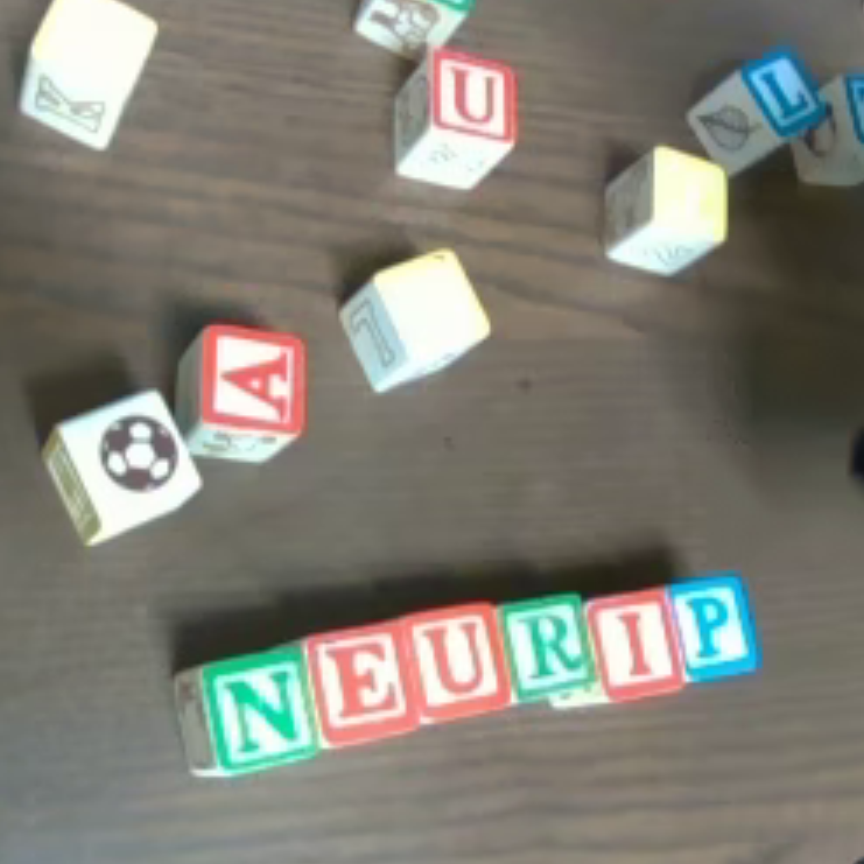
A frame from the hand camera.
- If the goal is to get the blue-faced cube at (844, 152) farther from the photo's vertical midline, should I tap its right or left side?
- left
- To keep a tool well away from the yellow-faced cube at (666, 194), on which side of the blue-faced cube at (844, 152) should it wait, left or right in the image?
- right
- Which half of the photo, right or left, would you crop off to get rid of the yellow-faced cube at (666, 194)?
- right
